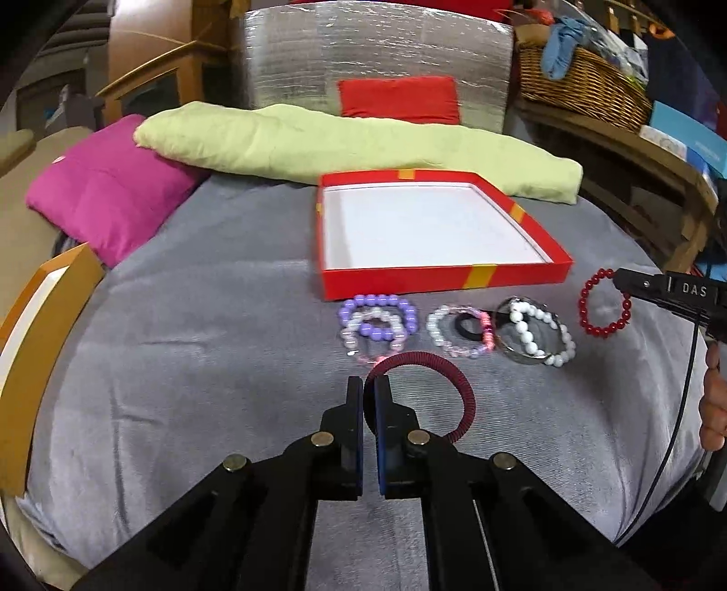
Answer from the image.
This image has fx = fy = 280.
- Which object has the greater depth, the point at <524, 421> or the point at <399, 149>? Tell me briefly.
- The point at <399, 149> is the more distant one.
- Which object has the greater depth, the point at <324, 172> or the point at <204, 488>? Tell me briefly.
- The point at <324, 172> is the more distant one.
- Which object has the greater depth, the point at <289, 175> or the point at <557, 147>? Tell me briefly.
- The point at <557, 147> is the more distant one.
- From this vantage point, how far off is the point at <555, 196> (inches)? Roughly is fine. Tell me briefly.
- That's 18 inches.
- I need the actual distance from the point at <557, 147> to the point at <204, 488>, not the on-screen one. Use inches. Roughly is fine. Tell me briefly.
- roughly 53 inches
